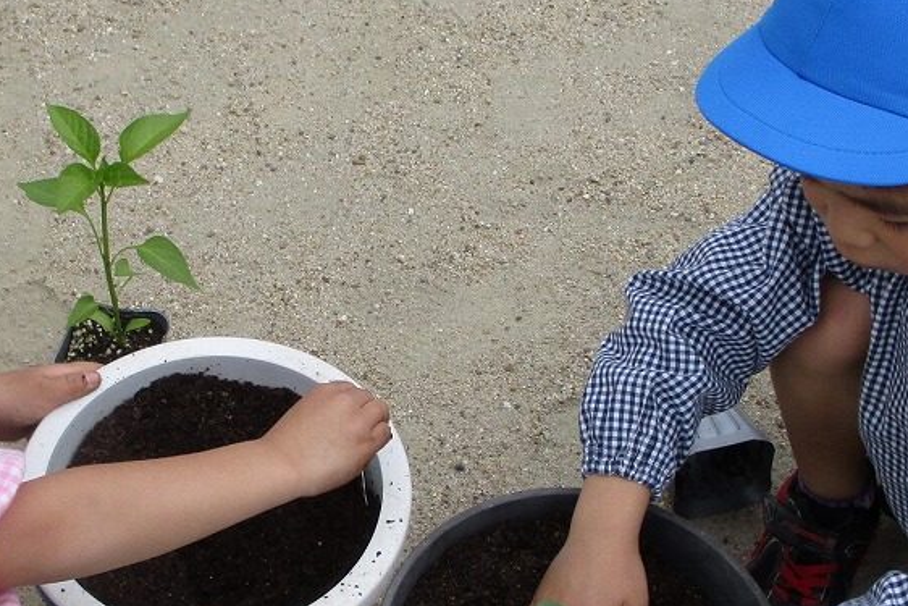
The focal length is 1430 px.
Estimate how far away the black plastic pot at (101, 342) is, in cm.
168.0
